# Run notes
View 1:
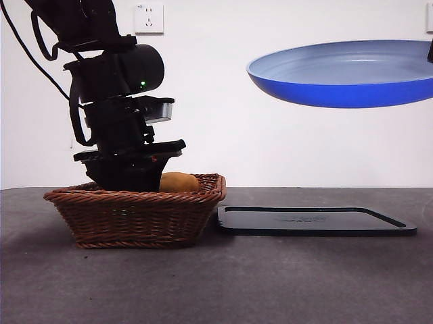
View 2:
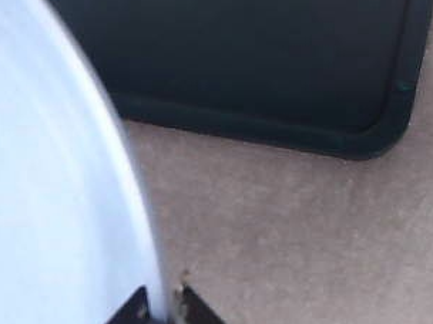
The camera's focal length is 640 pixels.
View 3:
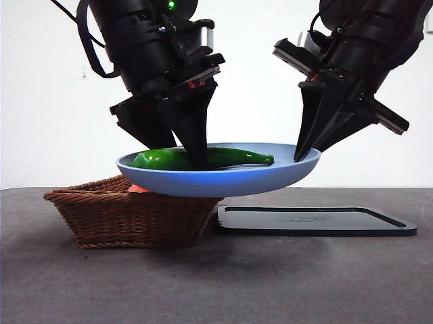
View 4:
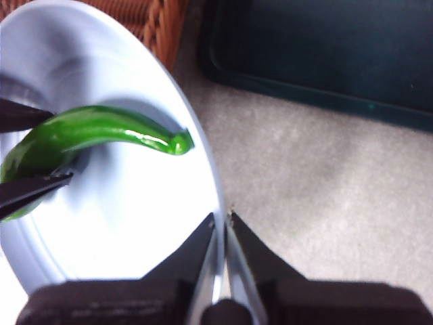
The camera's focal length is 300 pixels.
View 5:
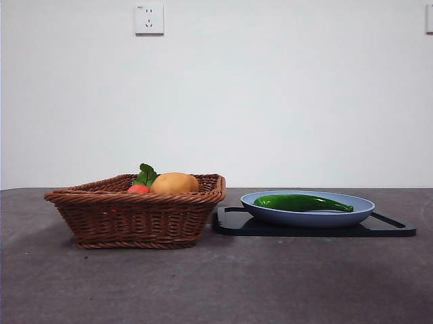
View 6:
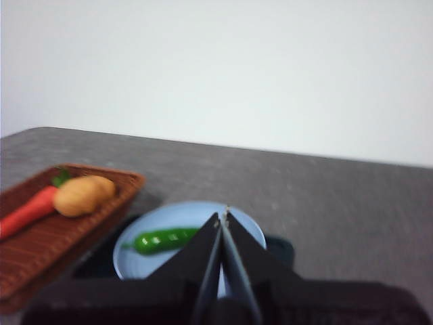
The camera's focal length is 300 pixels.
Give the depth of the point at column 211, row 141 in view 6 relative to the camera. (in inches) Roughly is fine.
33
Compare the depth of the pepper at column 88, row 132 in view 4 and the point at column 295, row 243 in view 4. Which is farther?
point at column 295, row 243 in view 4
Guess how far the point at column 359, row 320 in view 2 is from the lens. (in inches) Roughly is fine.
12
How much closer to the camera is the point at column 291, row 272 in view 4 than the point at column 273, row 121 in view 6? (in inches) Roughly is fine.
27
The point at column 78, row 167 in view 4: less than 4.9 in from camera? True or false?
False.
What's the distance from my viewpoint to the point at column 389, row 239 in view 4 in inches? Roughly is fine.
8
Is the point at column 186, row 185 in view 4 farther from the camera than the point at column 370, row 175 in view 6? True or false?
False.
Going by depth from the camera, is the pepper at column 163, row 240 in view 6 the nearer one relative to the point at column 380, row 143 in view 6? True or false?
True.
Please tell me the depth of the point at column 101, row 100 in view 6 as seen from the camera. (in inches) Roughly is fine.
35
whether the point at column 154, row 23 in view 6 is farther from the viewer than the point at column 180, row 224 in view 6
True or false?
True.
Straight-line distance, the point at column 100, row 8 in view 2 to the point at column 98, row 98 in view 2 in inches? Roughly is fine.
11
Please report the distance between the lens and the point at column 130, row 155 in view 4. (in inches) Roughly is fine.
7
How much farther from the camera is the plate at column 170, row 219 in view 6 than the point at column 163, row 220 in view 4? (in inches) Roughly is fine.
12
